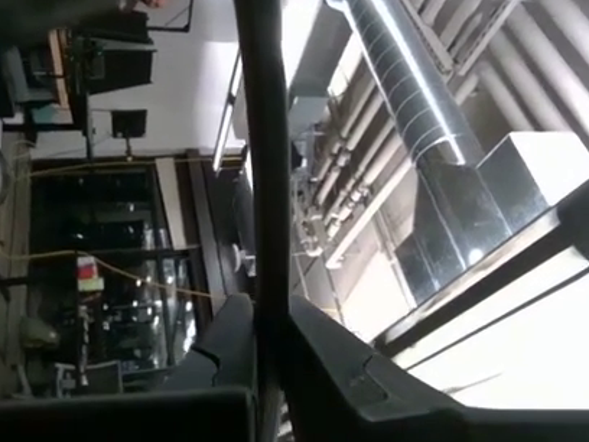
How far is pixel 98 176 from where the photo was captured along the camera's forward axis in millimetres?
5324

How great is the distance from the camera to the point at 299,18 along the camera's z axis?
3.620 m

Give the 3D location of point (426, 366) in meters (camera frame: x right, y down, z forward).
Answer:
(0.584, 0.651, 2.154)

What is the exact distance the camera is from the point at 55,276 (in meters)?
4.620

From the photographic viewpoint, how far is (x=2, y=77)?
2915 mm

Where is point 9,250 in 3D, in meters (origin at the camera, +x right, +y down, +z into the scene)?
(-2.946, 0.304, 4.496)

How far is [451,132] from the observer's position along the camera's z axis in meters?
2.340

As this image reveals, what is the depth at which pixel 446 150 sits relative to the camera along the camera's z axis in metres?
2.294

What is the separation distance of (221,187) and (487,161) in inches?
159.32

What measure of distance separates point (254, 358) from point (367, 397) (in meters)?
0.018

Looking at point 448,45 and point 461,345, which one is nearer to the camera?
point 461,345

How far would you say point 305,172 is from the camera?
14.617 feet

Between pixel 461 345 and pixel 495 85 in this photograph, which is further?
pixel 495 85

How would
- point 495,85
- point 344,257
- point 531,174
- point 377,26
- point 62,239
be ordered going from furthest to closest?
point 62,239 → point 344,257 → point 377,26 → point 495,85 → point 531,174

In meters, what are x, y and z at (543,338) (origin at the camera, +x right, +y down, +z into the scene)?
(1.120, 0.537, 2.244)

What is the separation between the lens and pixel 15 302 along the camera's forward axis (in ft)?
14.927

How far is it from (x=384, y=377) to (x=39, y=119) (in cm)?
489.5

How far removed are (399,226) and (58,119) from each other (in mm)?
3250

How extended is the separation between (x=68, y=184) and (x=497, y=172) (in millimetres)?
4680

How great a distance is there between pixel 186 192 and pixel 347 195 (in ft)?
7.734

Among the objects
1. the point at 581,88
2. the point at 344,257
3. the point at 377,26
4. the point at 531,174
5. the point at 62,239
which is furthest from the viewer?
the point at 62,239

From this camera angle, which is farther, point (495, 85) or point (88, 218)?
point (88, 218)

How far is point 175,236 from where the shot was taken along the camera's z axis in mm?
5344
